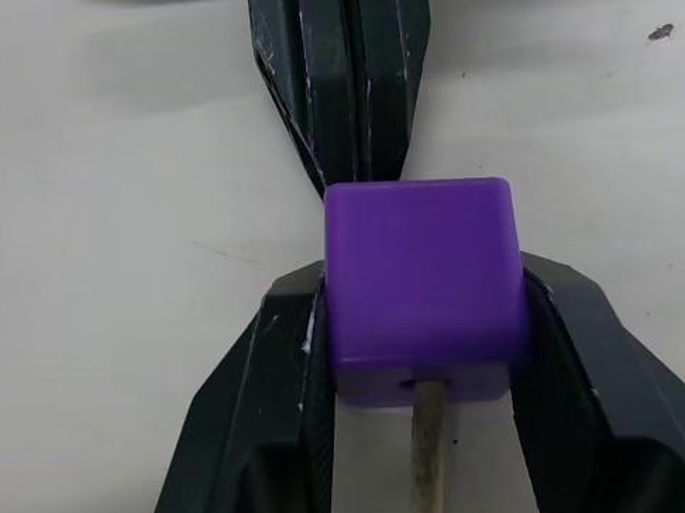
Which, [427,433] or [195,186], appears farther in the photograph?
[195,186]

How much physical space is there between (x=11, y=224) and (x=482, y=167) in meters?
0.095

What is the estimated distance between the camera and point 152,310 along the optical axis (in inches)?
4.08

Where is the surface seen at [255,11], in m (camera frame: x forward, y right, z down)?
(0.096, -0.015, -0.043)

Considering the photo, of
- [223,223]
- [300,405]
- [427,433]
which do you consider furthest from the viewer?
[223,223]

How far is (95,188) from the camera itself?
0.114m

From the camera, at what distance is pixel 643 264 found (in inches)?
3.99

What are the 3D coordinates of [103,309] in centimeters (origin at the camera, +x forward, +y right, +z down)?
(10.4, -4.4, 1.0)

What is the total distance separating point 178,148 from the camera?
11.6cm

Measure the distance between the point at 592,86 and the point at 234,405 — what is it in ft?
0.330

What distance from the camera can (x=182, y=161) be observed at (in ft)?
0.377

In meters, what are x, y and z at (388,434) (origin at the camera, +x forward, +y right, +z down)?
(0.092, 0.008, 0.029)

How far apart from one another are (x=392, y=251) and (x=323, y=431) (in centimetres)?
2.6

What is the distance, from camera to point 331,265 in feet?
0.262

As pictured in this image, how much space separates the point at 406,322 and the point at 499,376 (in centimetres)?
1.7

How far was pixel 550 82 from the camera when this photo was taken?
0.385 feet

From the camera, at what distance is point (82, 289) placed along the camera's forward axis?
0.349 ft

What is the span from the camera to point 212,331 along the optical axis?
0.101 m

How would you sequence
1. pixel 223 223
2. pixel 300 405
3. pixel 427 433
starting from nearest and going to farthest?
1. pixel 300 405
2. pixel 427 433
3. pixel 223 223

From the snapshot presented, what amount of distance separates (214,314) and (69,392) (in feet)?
0.092

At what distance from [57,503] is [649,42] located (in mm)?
149

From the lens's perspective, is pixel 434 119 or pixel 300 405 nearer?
pixel 300 405

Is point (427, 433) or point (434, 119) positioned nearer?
point (427, 433)
